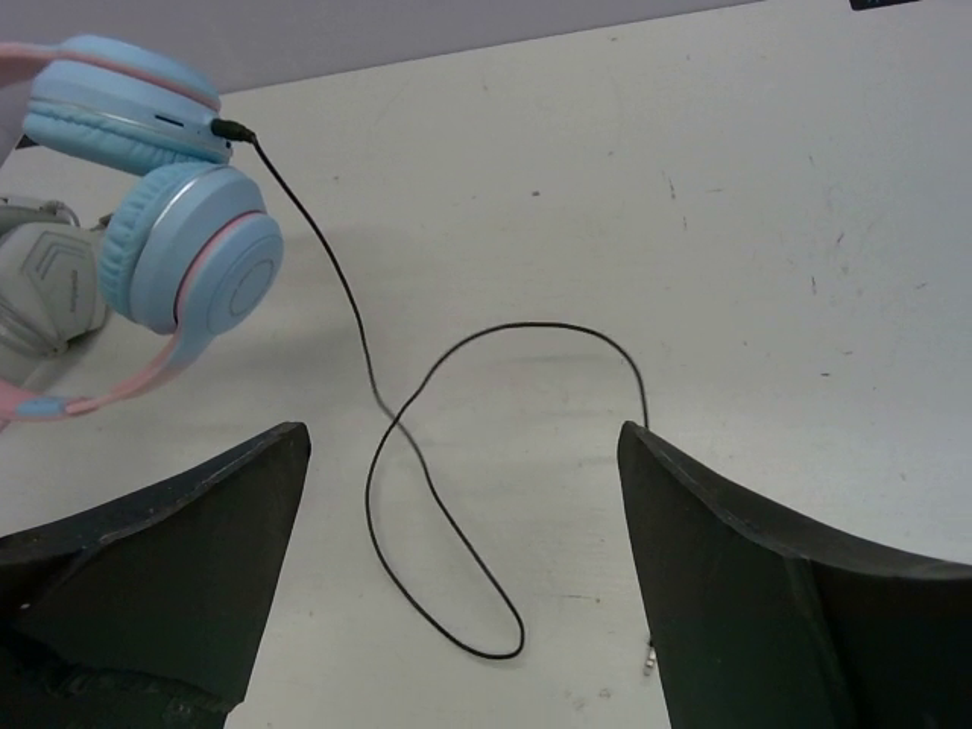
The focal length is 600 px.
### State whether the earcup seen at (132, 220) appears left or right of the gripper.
left

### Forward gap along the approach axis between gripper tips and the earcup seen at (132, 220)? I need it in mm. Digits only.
128

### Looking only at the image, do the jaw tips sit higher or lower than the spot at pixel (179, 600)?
higher

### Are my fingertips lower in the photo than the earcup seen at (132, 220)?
yes

